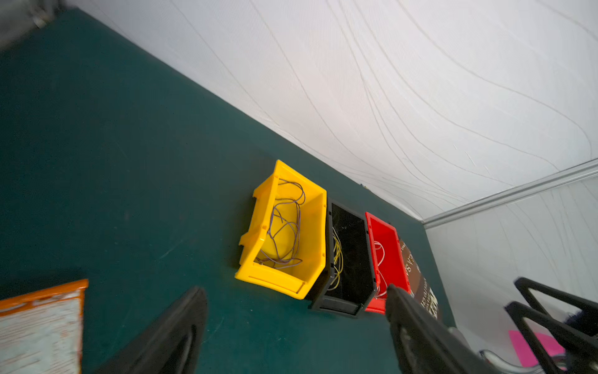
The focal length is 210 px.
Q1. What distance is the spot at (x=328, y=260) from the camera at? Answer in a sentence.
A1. Measured from the camera, the spot at (x=328, y=260) is 34.1 centimetres away.

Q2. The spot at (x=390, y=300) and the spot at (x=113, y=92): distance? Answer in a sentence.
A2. The direct distance between the spot at (x=390, y=300) and the spot at (x=113, y=92) works out to 42.9 centimetres.

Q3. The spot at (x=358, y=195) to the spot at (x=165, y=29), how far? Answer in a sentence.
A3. The Euclidean distance from the spot at (x=358, y=195) to the spot at (x=165, y=29) measures 58.2 centimetres.

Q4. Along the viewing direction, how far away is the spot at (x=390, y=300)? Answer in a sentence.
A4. The range from the camera to the spot at (x=390, y=300) is 9.4 centimetres.

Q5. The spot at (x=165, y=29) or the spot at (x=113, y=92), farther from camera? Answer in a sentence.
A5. Of the spot at (x=165, y=29) and the spot at (x=113, y=92), the camera is farther from the spot at (x=165, y=29).

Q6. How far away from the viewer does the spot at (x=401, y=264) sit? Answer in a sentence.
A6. The depth at the spot at (x=401, y=264) is 47.8 centimetres.

